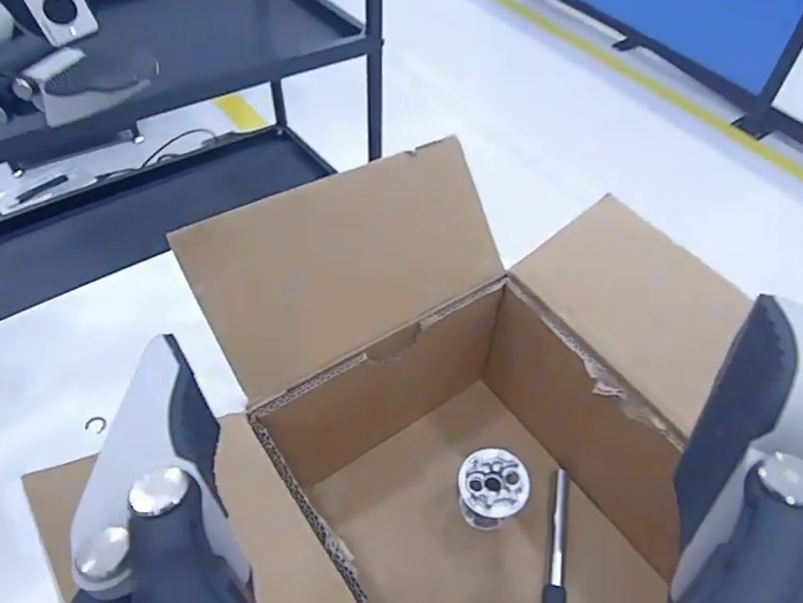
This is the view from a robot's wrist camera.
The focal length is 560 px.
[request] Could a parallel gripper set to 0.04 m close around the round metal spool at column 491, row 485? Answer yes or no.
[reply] No
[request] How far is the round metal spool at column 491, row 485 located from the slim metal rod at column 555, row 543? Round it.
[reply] 0.08 m
